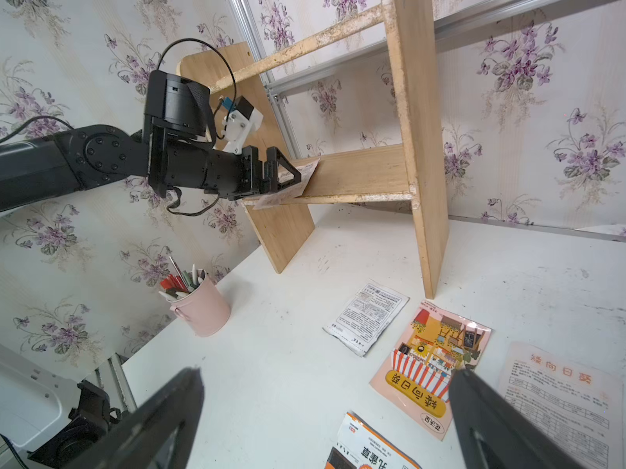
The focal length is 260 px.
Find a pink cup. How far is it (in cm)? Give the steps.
Location: (204, 310)
Edge pixels: (190, 293), (218, 330)
Size in pixels = √((218 - 190)² + (330 - 293)²) = 46 px
Physical size ≈ 10.8 cm
Depth = focal length · physical size / size in pixels = 260 · 10.8 / 46 = 61.0 cm
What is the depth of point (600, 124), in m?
0.445
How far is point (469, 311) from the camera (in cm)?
45.0
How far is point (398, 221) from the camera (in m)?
0.715
